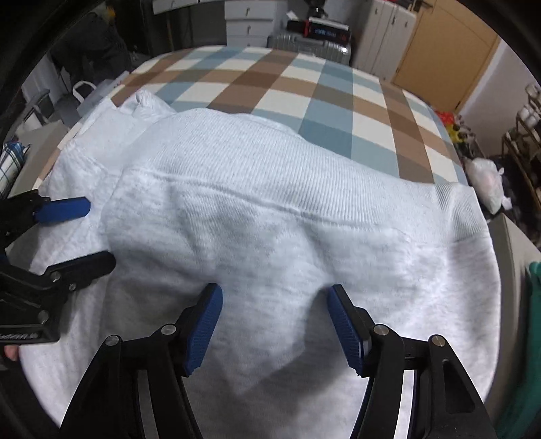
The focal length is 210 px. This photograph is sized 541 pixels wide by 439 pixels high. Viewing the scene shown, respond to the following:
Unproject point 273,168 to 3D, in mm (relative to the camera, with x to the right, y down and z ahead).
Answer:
(-2, -40, 125)

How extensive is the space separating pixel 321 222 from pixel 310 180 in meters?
0.027

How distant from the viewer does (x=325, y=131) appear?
21.8 centimetres

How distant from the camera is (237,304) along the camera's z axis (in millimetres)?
107

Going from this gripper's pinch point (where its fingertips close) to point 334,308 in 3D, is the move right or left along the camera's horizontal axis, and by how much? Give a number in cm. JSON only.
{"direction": "right", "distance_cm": 2.8}

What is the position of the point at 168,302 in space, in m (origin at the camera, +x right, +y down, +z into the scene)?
(-0.064, 0.041, 0.105)

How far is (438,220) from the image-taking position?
135mm

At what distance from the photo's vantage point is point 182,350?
6.2 centimetres

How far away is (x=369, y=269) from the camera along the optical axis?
11.5cm

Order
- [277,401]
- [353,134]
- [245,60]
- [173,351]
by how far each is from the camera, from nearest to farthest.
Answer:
[173,351] → [277,401] → [353,134] → [245,60]

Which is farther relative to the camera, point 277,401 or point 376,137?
point 376,137

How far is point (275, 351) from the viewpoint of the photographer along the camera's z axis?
0.329ft

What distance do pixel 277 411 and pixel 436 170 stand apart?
0.318 metres

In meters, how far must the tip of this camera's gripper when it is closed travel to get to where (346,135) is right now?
0.194

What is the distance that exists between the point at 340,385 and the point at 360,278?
66mm

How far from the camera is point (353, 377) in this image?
93 millimetres

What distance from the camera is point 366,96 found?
0.888ft

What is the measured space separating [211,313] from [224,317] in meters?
0.015

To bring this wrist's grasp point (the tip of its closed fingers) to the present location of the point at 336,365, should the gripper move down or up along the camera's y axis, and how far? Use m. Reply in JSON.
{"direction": "down", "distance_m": 0.038}

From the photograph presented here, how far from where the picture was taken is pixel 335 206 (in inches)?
4.66

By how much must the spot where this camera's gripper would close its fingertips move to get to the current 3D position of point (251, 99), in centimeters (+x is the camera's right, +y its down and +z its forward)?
(-3.6, -21.5, 10.6)

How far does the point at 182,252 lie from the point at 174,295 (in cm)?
2.6

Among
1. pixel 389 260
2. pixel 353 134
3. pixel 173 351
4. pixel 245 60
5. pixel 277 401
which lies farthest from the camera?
pixel 245 60

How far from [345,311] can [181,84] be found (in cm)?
37.3

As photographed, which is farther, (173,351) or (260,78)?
(260,78)

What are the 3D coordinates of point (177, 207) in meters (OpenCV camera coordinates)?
(-0.060, -0.015, 0.115)
